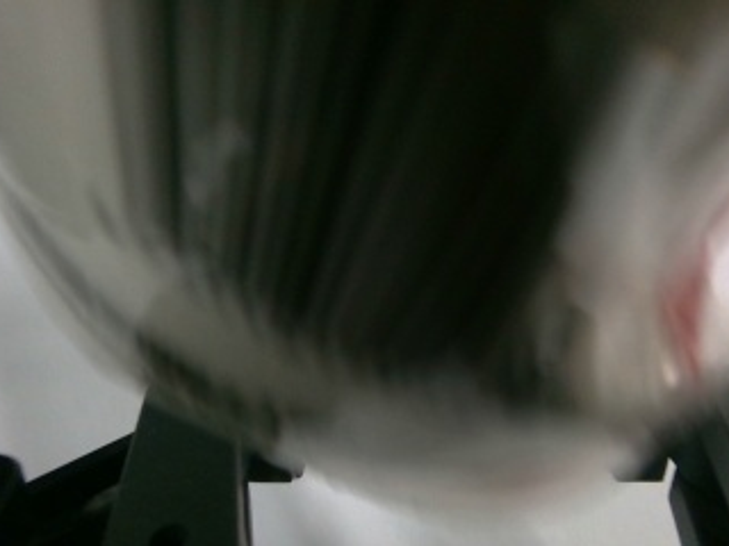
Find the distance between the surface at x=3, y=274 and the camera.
199mm, roughly.

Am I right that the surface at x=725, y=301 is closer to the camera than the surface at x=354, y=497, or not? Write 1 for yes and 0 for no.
0

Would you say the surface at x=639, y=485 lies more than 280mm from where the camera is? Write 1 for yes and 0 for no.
0

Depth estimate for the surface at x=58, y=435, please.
Roughly 145mm.

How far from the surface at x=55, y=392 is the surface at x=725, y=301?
Somewhere around 230mm.

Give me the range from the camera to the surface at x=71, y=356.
Its depth is about 167mm.

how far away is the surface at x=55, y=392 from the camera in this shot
It's about 156mm away.

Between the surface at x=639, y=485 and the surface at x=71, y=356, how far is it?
roughly 174mm

